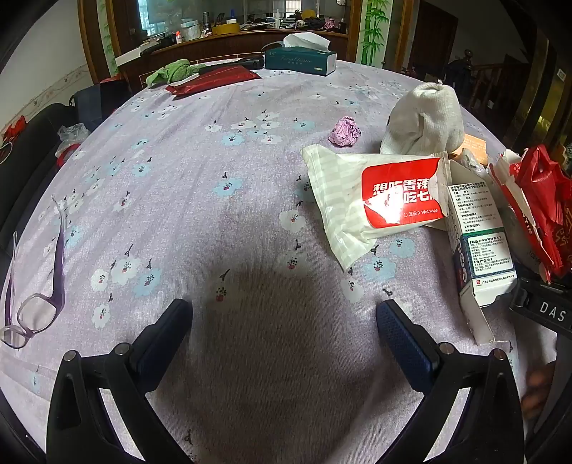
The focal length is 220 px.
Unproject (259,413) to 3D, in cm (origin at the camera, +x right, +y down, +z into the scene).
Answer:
(-1.2, 8.5, 8.0)

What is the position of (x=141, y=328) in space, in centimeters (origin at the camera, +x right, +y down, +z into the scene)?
(-8.4, 5.4, 10.1)

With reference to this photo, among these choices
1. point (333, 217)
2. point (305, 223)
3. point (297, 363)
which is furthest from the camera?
point (305, 223)

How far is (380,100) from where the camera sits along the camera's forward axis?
0.965 ft

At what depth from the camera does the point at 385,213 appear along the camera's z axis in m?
0.121

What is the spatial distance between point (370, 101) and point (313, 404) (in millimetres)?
381

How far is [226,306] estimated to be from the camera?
11.3 centimetres

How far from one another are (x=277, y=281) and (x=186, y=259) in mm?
60

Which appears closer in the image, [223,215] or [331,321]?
[331,321]

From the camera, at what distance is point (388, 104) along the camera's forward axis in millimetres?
288

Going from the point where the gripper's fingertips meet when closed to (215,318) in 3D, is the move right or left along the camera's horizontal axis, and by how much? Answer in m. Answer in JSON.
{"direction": "left", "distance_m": 0.037}

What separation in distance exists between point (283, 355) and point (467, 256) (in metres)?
0.124

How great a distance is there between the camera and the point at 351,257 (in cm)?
12.9

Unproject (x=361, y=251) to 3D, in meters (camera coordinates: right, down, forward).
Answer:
(0.048, 0.008, 0.131)

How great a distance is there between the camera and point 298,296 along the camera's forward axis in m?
0.117

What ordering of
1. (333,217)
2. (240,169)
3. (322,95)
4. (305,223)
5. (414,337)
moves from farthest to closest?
1. (322,95)
2. (240,169)
3. (305,223)
4. (333,217)
5. (414,337)

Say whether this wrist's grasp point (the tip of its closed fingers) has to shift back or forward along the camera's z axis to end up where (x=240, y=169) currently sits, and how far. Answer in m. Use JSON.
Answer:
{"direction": "forward", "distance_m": 0.045}

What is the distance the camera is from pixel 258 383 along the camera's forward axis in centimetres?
9.0

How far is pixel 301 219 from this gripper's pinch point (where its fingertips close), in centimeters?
5.1

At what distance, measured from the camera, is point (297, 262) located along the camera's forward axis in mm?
128

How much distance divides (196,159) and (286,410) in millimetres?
207

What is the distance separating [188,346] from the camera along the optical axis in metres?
0.099

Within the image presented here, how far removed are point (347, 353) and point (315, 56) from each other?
0.491 meters

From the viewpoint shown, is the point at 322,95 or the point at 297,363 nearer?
the point at 297,363

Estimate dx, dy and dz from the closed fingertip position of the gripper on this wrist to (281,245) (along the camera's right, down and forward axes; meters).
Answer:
(-0.002, -0.030, 0.004)

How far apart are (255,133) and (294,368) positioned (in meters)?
0.213

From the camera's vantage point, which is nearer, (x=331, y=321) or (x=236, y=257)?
(x=331, y=321)
